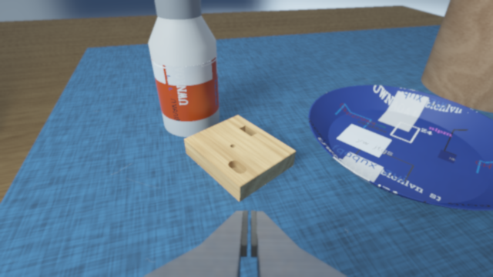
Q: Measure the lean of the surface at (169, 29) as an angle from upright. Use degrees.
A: 29
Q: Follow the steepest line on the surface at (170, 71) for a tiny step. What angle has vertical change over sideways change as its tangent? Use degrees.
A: 90
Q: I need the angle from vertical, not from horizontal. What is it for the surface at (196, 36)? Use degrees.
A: 29
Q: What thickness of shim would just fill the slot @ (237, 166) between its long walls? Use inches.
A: 0.3
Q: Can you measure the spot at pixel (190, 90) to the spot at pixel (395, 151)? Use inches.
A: 6.3
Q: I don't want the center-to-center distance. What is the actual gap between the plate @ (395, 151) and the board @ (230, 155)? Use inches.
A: 0.6
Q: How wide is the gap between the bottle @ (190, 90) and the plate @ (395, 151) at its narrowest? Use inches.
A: 2.9
